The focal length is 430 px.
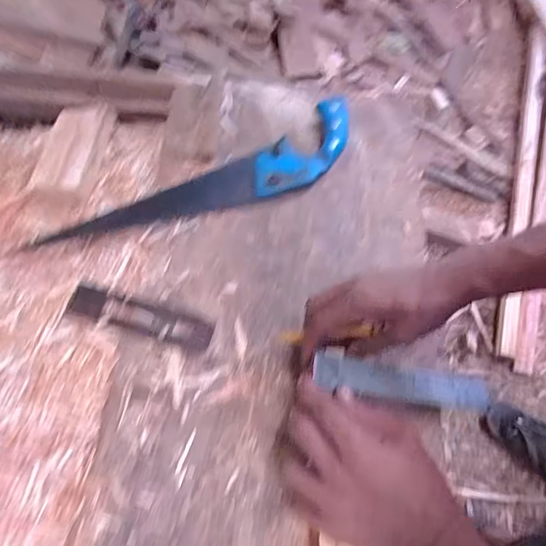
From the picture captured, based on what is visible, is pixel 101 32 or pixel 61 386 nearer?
pixel 61 386

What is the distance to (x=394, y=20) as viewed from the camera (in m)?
1.613

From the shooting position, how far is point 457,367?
118.0cm

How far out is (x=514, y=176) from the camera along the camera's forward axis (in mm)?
1422

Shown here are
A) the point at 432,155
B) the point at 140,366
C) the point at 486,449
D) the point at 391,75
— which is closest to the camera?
the point at 140,366

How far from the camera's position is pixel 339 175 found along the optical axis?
1.895 ft

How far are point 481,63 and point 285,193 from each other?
1545 mm

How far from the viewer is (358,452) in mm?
341

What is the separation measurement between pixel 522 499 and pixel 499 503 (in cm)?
5.4

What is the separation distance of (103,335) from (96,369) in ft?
0.121

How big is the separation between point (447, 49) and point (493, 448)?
4.549 feet

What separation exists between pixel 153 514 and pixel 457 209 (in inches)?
48.24

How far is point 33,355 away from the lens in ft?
1.571

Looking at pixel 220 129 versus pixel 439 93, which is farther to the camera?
pixel 439 93

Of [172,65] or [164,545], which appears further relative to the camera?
[172,65]

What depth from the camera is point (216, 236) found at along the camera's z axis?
53.6 centimetres

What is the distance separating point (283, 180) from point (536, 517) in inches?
40.76

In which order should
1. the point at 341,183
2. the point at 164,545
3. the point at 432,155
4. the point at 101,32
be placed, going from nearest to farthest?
the point at 164,545 → the point at 341,183 → the point at 101,32 → the point at 432,155

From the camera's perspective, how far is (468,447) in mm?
1102

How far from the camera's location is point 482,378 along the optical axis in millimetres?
1166

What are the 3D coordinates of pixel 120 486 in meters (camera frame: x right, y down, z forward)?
(-0.149, 0.208, 0.419)

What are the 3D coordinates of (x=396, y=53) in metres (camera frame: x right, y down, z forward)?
(0.434, -0.769, 1.507)

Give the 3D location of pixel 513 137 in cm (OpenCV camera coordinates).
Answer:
(85.1, -47.8, 152.5)
